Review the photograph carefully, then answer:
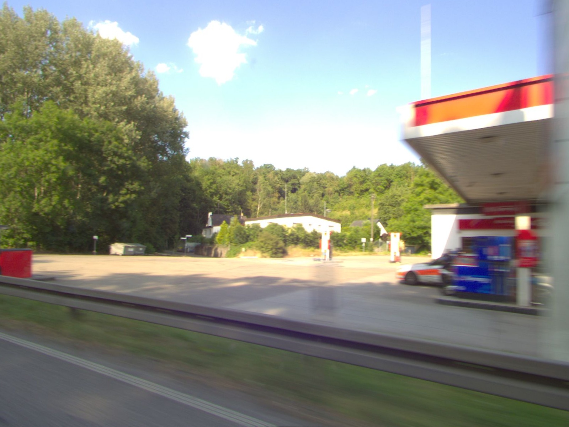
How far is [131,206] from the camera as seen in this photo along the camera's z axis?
43257 mm

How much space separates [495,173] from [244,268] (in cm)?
1511

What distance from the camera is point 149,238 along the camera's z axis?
195ft

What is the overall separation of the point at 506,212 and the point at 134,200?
1703 inches

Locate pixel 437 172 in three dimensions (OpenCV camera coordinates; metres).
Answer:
(5.97, -1.52, 13.67)

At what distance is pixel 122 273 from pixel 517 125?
17144 mm

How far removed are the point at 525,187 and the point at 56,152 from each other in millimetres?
38851

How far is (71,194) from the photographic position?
3767 centimetres

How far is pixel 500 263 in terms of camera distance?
1062 cm

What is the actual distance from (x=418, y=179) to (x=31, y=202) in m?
55.3

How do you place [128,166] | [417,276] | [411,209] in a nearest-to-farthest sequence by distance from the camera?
[417,276] → [128,166] → [411,209]

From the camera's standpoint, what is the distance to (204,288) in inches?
530

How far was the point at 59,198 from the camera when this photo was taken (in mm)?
35636

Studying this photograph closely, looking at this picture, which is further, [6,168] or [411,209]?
[411,209]

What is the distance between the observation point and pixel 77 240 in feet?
131

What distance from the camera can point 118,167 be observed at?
4180 centimetres

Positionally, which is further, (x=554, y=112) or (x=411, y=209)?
(x=411, y=209)

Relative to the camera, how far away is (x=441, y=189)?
57921mm

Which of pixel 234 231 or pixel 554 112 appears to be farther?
pixel 234 231

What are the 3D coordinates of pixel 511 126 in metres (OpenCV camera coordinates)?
(5.59, -2.06, 8.63)

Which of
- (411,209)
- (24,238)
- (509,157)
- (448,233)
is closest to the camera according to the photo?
(509,157)

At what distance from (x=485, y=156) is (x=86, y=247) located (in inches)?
1764

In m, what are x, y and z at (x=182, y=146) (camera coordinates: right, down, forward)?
(-18.43, -11.58, 63.47)
